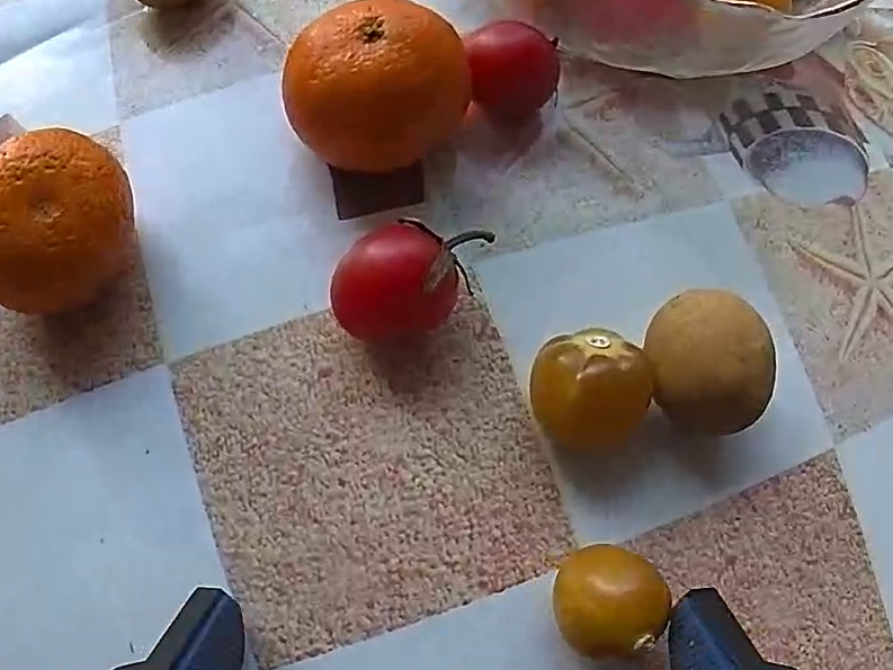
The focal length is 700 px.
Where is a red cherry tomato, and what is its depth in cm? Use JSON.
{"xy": [394, 282], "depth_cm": 11.8}
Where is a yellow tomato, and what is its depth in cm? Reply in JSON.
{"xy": [614, 601], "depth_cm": 11.4}
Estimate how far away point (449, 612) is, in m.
0.125
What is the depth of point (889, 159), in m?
0.163
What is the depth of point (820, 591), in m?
0.133
